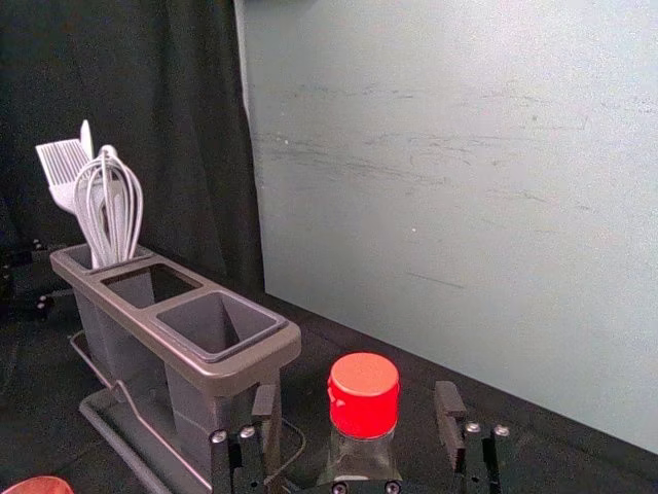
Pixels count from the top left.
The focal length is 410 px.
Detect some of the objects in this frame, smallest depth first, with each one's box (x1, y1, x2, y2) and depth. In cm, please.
red round object: [328, 353, 400, 439], 15.9 cm
glass bottle with red cap: [318, 353, 401, 485], 15.9 cm
gray utensil holder: [50, 245, 300, 475], 22.6 cm
white whisk: [74, 146, 143, 268], 29.5 cm
white slotted spatula: [36, 139, 89, 214], 29.6 cm
black curtain: [0, 0, 262, 288], 84.0 cm

